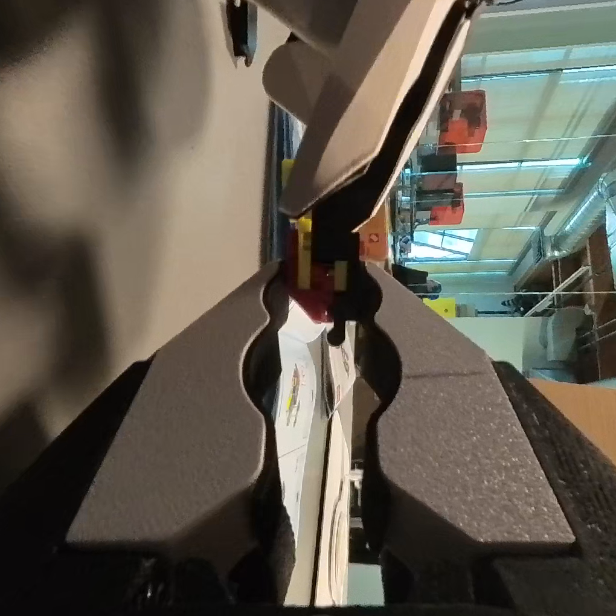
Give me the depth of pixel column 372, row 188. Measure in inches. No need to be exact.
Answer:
6 inches
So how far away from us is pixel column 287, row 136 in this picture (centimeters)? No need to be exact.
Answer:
26 centimeters
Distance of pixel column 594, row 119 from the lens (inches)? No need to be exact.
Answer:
186 inches
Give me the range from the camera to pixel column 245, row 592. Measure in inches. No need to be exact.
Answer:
7 inches
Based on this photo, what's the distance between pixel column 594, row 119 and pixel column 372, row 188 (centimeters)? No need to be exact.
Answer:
567 centimeters
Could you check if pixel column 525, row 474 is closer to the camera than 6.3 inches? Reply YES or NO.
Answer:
YES
